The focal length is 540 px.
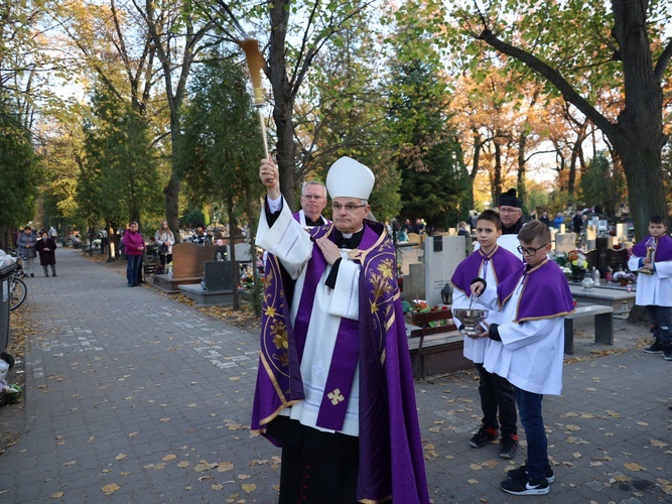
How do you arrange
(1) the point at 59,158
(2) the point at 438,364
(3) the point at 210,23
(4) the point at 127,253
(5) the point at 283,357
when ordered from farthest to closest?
1. (1) the point at 59,158
2. (4) the point at 127,253
3. (3) the point at 210,23
4. (2) the point at 438,364
5. (5) the point at 283,357

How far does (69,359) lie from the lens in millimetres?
8279

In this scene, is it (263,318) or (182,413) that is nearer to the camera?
(263,318)

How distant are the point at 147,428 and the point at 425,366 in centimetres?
331

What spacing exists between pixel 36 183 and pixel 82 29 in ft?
30.3

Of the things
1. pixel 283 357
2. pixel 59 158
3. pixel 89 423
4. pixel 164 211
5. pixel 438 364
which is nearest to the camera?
pixel 283 357

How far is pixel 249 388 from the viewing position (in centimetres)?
661

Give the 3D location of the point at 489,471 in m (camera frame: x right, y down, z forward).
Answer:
(1.21, 1.74, 4.22)

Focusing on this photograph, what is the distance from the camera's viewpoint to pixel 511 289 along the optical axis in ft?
13.7

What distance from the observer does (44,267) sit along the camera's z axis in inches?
892

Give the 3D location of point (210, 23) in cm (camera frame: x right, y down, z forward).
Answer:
(-253, -459, 1084)

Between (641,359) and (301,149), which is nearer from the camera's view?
(641,359)

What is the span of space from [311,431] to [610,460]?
294 centimetres

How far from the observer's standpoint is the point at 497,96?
40.2 ft

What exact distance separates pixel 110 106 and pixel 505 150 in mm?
31177

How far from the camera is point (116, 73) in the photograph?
2437 cm

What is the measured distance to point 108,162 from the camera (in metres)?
25.7

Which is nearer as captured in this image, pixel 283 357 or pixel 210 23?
pixel 283 357

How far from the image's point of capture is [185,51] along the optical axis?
66.8ft

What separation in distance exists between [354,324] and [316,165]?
1049 cm

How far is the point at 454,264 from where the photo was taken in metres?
10.9

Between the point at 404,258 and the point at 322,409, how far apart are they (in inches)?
459

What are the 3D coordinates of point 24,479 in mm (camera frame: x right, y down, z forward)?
(-2486, 1816, 4347)
